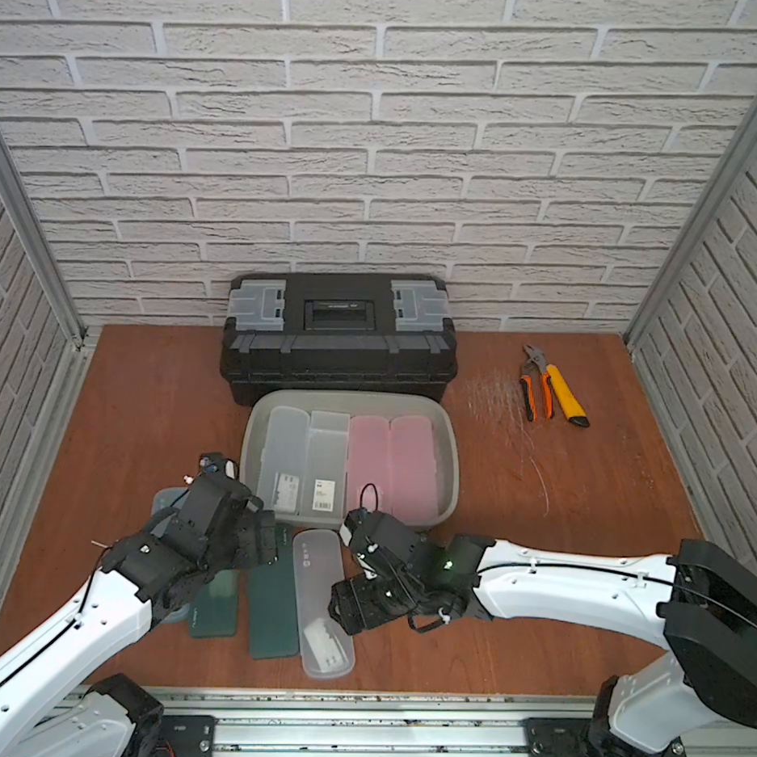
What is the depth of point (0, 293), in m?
0.994
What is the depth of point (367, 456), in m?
1.026
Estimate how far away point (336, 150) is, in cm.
96.3
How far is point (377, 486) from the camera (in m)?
0.979
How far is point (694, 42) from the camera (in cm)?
83.3
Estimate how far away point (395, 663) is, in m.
0.829
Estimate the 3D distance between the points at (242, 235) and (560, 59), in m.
0.584
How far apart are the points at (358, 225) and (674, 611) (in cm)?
81.0
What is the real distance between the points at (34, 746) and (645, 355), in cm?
125.7
